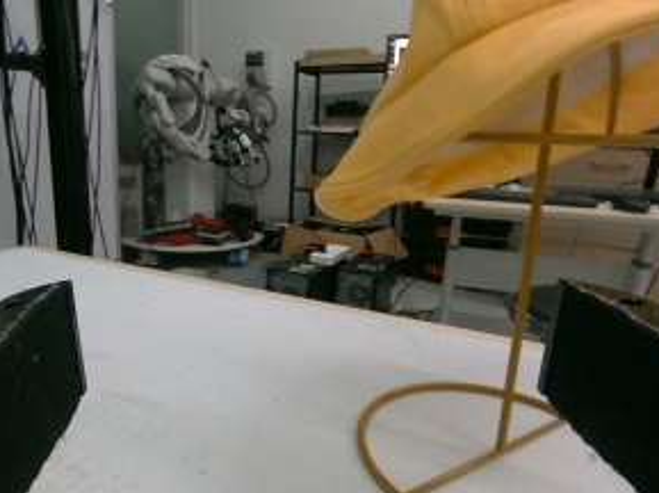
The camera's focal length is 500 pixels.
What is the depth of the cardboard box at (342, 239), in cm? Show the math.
Actual span: about 65.7 cm
Edges: (284, 238), (400, 240)
Span in the image = sqrt((400 - 284)^2 + (240 - 238)^2) = 116 px
Depth = focal length * actual span / span in the image = 500 * 65.7 / 116 = 283.2 cm
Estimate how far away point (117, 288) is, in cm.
56.7
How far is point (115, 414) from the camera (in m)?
0.319
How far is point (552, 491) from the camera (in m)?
0.258
